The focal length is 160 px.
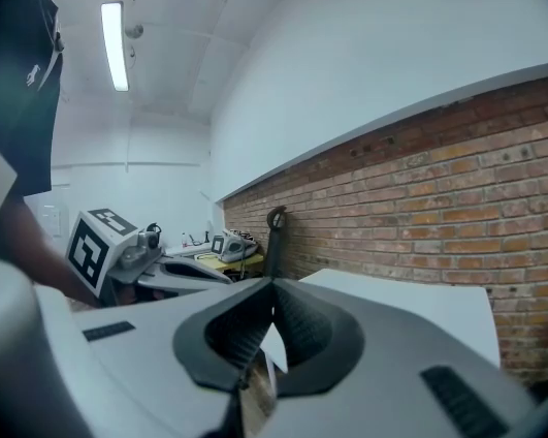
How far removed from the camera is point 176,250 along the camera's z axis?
178.1 cm

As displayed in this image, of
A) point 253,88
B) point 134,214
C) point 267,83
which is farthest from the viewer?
point 134,214

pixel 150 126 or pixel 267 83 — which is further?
pixel 150 126

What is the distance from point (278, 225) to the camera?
106.6 centimetres

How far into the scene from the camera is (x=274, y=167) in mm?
1011

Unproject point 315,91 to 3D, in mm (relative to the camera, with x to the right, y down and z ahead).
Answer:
(214, -664, 651)

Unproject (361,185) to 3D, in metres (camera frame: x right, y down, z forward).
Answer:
(0.418, -0.155, 0.671)

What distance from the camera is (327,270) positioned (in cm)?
86.0

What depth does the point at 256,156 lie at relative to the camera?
119.8 centimetres

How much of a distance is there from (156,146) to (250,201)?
185.5 cm

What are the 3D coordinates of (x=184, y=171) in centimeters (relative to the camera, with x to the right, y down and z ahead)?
(-142.0, -71.7, 221.3)

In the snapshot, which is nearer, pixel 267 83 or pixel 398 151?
pixel 398 151

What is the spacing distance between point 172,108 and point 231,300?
3277 mm

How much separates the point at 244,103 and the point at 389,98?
1410 millimetres

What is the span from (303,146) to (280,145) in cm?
22.1

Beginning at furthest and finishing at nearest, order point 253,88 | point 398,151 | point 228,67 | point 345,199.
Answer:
point 228,67 > point 253,88 > point 345,199 > point 398,151

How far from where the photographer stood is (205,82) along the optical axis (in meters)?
1.688

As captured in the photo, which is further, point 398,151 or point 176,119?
point 176,119

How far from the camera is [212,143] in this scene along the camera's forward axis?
2382 mm

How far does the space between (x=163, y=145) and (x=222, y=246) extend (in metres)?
2.054

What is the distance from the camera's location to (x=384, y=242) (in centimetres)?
60.9

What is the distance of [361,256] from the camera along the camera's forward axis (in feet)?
2.316

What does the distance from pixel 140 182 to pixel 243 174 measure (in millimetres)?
1685
